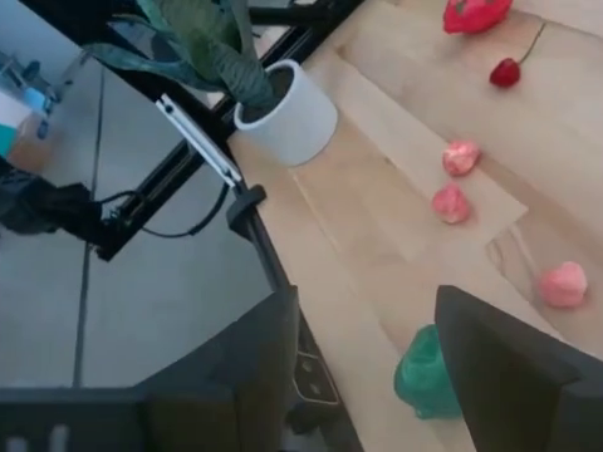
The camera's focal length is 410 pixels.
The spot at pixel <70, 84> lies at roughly 5.346 metres from the camera.
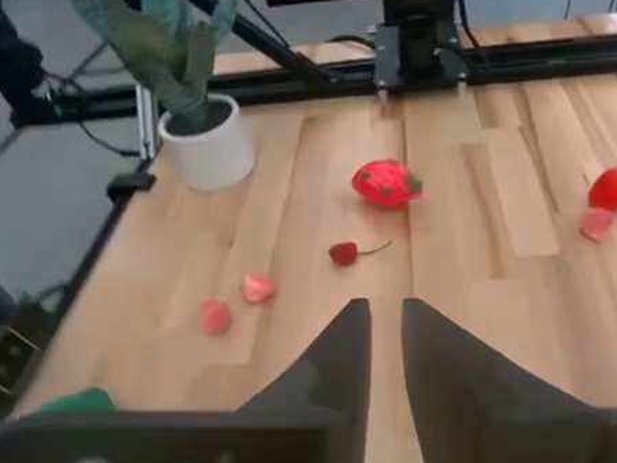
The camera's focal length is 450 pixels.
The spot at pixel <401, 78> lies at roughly 0.593 metres from the camera.
